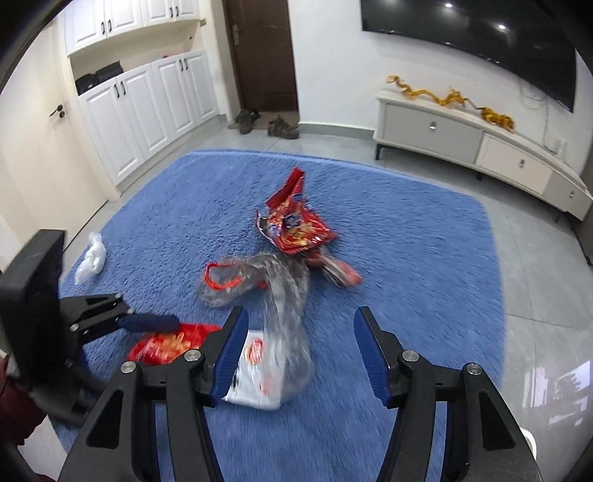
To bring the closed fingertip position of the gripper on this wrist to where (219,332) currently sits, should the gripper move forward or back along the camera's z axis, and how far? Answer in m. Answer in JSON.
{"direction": "back", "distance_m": 0.038}

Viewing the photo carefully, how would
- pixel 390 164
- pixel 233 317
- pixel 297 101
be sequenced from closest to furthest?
pixel 233 317
pixel 390 164
pixel 297 101

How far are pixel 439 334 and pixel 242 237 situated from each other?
23.1cm

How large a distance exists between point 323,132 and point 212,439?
5.971 ft

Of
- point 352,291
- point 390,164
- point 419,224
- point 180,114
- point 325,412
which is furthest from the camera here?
point 180,114

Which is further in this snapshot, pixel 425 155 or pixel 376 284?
pixel 425 155

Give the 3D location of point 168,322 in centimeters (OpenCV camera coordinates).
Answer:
(-12.0, 6.3, 17.7)

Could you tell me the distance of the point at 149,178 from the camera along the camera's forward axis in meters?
1.538

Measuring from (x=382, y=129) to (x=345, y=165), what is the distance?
1044 mm

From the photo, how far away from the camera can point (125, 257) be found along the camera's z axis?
259 millimetres

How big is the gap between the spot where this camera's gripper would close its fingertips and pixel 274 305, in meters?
0.054

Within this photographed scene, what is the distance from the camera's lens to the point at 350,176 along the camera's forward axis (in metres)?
0.325

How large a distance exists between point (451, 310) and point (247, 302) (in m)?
0.194

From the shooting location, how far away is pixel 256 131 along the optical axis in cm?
181.7

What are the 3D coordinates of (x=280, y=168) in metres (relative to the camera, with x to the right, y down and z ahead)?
(-0.032, -0.137, 0.353)

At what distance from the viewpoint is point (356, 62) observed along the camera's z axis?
1062mm

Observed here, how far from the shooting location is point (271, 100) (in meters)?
2.077

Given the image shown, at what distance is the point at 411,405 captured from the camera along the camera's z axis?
0.051m

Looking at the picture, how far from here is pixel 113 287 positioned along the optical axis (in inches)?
8.95

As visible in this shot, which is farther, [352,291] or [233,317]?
[352,291]

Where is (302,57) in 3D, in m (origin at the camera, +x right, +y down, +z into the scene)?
(0.011, -1.364, 1.159)

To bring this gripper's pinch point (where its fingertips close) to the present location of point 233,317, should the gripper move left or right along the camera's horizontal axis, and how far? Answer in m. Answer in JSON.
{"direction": "left", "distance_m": 0.033}

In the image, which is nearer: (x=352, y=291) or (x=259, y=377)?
(x=259, y=377)

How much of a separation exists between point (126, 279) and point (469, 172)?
178.2 centimetres

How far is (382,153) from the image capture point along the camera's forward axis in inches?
52.43

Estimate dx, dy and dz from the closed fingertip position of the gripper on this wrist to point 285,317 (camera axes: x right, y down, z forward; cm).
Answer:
(-1.3, 1.3, 4.3)

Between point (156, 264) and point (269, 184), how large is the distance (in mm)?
195
